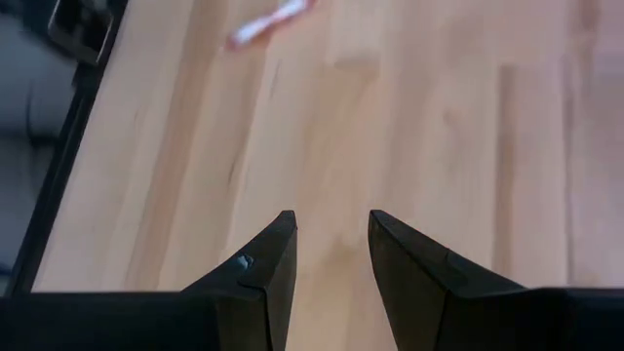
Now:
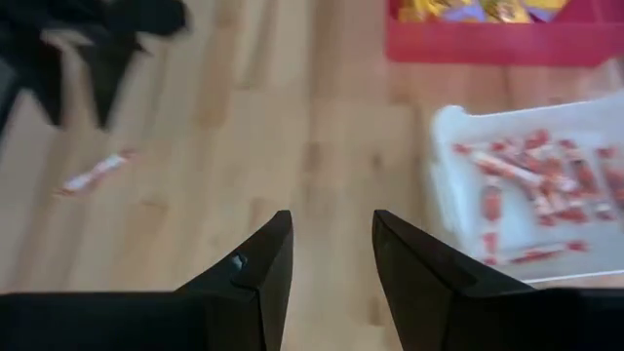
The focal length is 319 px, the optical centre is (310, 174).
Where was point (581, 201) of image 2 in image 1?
out of view
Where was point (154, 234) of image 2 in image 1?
[358, 103]
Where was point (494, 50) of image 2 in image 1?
out of view
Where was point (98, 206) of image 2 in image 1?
[272, 65]
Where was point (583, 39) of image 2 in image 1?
out of view
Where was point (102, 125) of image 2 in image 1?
out of view
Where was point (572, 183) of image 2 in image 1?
out of view
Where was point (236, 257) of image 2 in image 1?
on the gripper
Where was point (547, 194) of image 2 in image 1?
out of view
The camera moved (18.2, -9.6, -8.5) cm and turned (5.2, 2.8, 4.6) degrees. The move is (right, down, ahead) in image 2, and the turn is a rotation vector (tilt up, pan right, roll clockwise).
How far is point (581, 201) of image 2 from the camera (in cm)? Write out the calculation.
Same point in image 1: out of view, so can't triangulate
Depth by eye ≈ 28.5 cm
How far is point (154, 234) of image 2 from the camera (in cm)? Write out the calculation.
Same point in image 1: (358, 103)
Lens distortion: small
Corrected for the turn = (358, 103) rotated by (-5.2, -2.8, -4.6) degrees = (337, 130)
Shift in x = 337 − 154 = 183 px
Pixels from centre = 337 − 310 = 27 px
Depth = (focal length × move right − pixels from centre × move ahead) / shift = (319 × 18.2 − 27 × (-8.5)) / 183 = (5805.8 − (-229.5)) / 183 = 6035.3 / 183 = 33.0 cm
